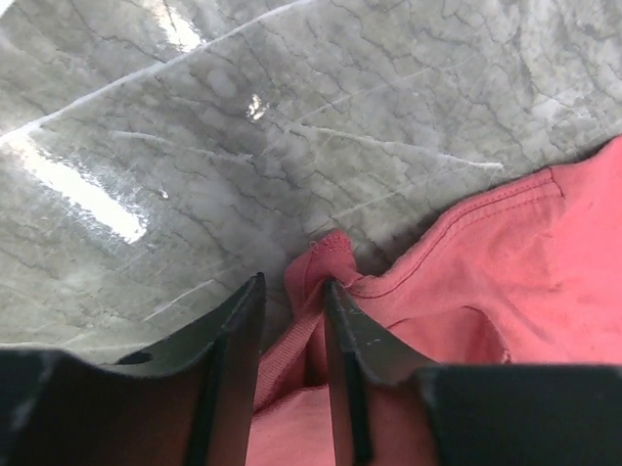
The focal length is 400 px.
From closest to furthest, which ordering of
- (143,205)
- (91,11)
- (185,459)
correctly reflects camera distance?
1. (185,459)
2. (91,11)
3. (143,205)

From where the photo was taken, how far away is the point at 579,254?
0.630 ft

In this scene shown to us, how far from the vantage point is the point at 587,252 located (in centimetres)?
19.3

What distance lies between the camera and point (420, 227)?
0.562 feet

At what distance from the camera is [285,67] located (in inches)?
5.41

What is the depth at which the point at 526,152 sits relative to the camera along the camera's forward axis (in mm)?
171

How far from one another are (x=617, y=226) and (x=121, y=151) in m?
0.222

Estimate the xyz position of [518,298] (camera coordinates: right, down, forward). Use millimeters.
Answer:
(98, 31, 188)

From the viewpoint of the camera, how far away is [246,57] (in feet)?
0.438

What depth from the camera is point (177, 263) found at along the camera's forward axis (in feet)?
0.496

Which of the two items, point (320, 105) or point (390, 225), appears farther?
point (390, 225)

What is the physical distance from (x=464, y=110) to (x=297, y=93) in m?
0.068

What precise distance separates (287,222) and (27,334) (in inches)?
4.17

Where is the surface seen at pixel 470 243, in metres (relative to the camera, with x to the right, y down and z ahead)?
(0.069, 0.005, 0.173)

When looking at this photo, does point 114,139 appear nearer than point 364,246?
Yes

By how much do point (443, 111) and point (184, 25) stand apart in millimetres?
98

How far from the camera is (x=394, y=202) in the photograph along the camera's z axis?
0.539ft

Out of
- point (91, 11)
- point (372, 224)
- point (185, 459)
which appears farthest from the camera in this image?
point (372, 224)

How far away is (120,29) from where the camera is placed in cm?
12.2

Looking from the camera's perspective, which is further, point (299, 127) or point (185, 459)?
point (299, 127)

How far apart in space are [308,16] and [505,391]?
13.4 cm

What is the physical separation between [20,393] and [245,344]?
2.85 inches

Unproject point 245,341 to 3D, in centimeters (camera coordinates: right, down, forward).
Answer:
(-1.7, 2.8, 10.2)
